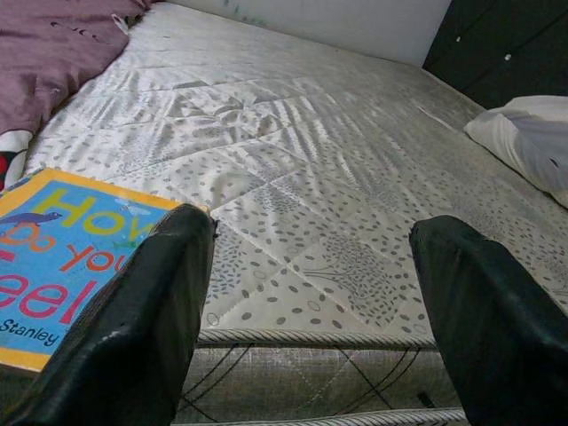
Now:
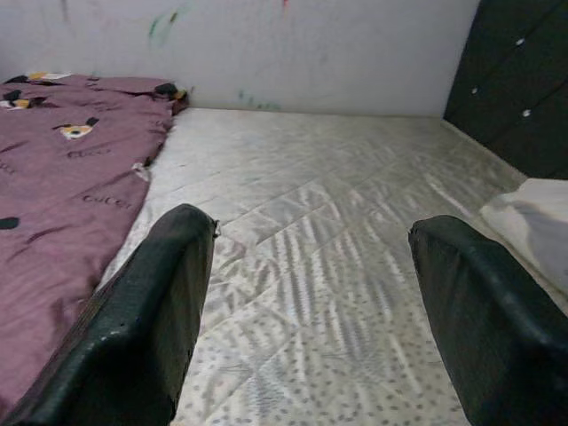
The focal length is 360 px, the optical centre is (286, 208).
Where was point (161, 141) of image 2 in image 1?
[140, 14]
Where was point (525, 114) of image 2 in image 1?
[506, 58]
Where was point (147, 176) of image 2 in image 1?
[127, 32]
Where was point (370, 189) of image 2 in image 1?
[362, 95]
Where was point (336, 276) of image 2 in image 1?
[340, 139]
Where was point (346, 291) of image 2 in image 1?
[351, 150]
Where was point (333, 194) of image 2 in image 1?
[327, 89]
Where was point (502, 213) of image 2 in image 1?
[489, 122]
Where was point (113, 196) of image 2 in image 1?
[88, 30]
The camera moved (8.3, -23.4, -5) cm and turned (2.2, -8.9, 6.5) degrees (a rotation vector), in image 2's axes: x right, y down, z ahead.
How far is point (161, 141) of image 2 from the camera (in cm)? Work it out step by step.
In image 1: (140, 14)
Lens distortion: small
Corrected for the turn = (140, 14) rotated by (-2.2, 8.9, -6.5) degrees = (185, 54)
Shift in y = 54 − 141 = -87 px
Pixels from centre = 54 − 208 = -154 px
Depth = (focal length × move down − pixels from centre × move ahead) / shift = (360 × (-23.4) − (-154) × (-5)) / (-87) = (-8424 − 770) / (-87) = -9194 / (-87) = 105.7 cm
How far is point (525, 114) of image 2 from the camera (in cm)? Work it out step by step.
In image 1: (506, 58)
Lens distortion: small
Corrected for the turn = (506, 58) rotated by (-2.2, 8.9, -6.5) degrees = (566, 29)
Shift in y = 29 − 114 = -85 px
Pixels from centre = 29 − 208 = -179 px
Depth = (focal length × move down − pixels from centre × move ahead) / shift = (360 × (-23.4) − (-179) × (-5)) / (-85) = (-8424 − 895) / (-85) = -9319 / (-85) = 109.6 cm
